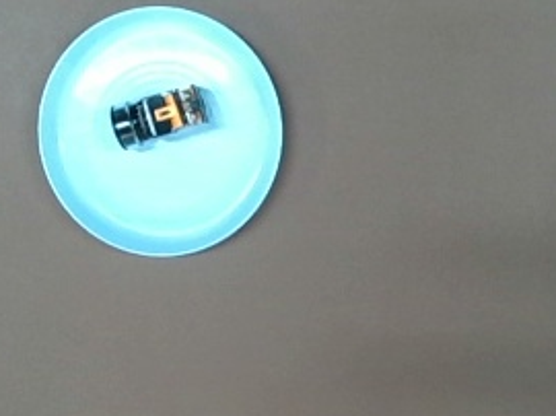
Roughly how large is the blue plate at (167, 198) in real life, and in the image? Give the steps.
Physical size ≈ 18.7 cm
Edge pixels: (160, 7), (160, 256)
Apparent size = 256 - 7 = 249 px
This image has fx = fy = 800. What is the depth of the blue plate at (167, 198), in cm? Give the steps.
Depth = focal length * physical size / apparent size = 800 * 18.7 / 249 = 60.1 cm
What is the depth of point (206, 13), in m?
0.599
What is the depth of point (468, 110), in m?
0.598
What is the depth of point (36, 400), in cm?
66.1
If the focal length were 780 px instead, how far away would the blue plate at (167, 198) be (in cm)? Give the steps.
Depth = focal length * physical size / apparent size = 780 * 18.7 / 249 = 58.6 cm
